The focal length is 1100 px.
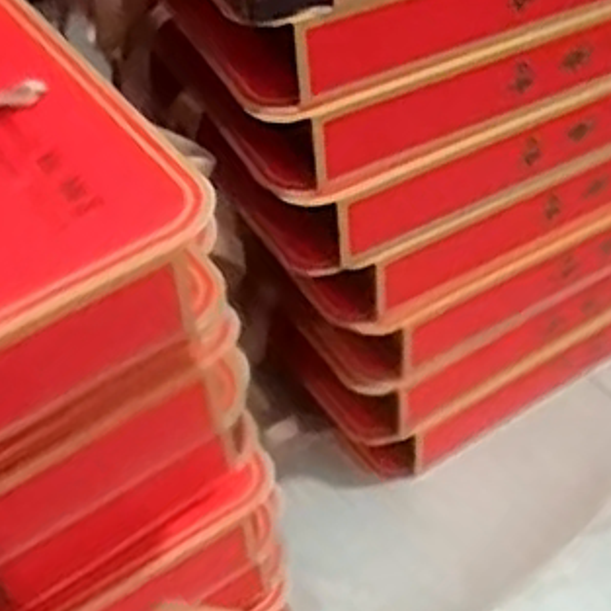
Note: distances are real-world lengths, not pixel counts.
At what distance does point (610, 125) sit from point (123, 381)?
401mm

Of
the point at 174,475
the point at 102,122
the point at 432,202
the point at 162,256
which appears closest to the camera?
the point at 162,256

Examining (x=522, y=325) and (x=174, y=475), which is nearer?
(x=174, y=475)

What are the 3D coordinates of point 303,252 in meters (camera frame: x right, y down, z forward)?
(-0.001, -0.034, 0.713)

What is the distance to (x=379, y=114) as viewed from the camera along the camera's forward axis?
0.660 meters

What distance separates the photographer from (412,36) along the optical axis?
0.636m

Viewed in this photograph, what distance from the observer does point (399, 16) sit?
0.624m

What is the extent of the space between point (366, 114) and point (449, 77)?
0.060m

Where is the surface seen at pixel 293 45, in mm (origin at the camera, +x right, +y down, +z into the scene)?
(-7, -146, 609)

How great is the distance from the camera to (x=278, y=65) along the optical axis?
2.054 ft

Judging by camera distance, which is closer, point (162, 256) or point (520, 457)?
point (162, 256)

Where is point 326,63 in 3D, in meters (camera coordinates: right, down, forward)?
(0.012, -0.139, 0.621)

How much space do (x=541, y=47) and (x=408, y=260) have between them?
0.163m

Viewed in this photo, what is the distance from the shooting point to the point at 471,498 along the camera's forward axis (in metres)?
0.854

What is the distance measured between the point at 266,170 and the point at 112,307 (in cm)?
22.8

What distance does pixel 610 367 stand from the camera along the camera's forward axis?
3.026ft

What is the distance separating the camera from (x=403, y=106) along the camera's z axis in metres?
0.666

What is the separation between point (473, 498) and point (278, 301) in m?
0.212

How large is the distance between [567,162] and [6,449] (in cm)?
42.6

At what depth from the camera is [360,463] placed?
2.848 feet

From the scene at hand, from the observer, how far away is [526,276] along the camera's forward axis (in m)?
0.801

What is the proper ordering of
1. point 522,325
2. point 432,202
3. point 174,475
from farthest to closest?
1. point 522,325
2. point 432,202
3. point 174,475

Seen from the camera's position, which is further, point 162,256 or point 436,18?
point 436,18
